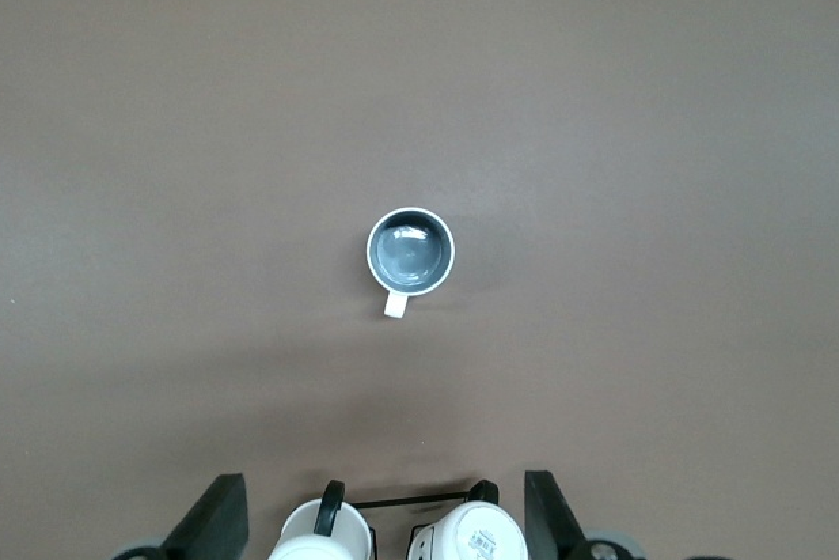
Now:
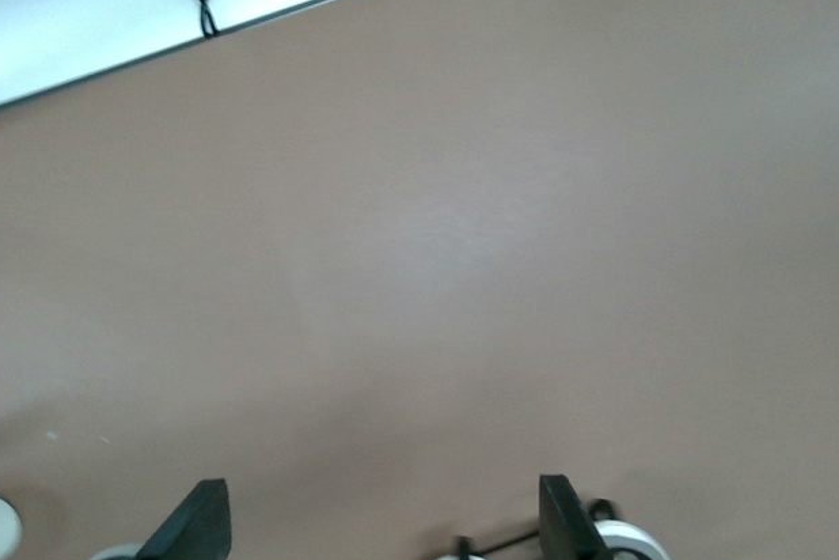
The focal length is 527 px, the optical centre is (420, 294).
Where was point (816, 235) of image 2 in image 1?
[776, 277]
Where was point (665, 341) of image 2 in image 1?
[597, 345]
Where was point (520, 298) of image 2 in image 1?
[462, 265]
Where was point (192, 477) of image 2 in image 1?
[92, 362]
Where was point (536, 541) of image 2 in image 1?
[422, 508]
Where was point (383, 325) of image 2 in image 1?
[317, 258]
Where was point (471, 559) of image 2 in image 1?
[343, 505]
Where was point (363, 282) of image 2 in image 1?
[307, 208]
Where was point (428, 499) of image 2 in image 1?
[321, 440]
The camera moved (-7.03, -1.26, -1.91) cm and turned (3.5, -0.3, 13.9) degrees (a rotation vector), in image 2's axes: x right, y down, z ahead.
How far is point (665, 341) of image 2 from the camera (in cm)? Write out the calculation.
Same point in image 1: (597, 345)
Lens distortion: small
Without the rotation = (597, 345) rotated by (-3.5, 0.3, -13.9) degrees = (612, 333)
Disparity in x = 612 - 665 = -53 px
Pixels from centre = 612 - 420 = 192 px
Depth = (focal length × move right - pixels from centre × move ahead) / disparity = (527 × (-7.03) - 192 × (-1.91)) / (-53) = (-3704.81 - (-366.72)) / (-53) = -3338.09 / (-53) = 63.0 cm
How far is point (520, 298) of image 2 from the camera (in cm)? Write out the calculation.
Same point in image 1: (462, 265)
Lens distortion: small
Without the rotation = (462, 265) rotated by (-3.5, 0.3, -13.9) degrees = (460, 287)
Disparity in x = 460 - 520 = -60 px
Pixels from centre = 460 - 420 = 40 px
Depth = (focal length × move right - pixels from centre × move ahead) / disparity = (527 × (-7.03) - 40 × (-1.91)) / (-60) = (-3704.81 - (-76.4)) / (-60) = -3628.41 / (-60) = 60.5 cm
